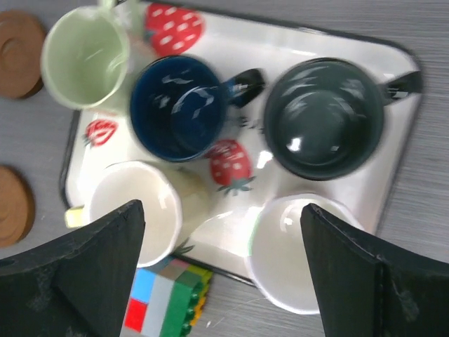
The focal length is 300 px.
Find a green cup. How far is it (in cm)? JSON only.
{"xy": [85, 57], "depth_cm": 30.4}
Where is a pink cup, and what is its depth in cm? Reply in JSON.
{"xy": [288, 256], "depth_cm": 23.6}
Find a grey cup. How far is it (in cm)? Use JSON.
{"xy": [323, 116], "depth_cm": 29.5}
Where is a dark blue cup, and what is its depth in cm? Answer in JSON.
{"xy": [180, 105], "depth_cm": 31.8}
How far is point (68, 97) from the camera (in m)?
0.28
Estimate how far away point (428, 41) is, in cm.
28.3
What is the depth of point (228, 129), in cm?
28.3
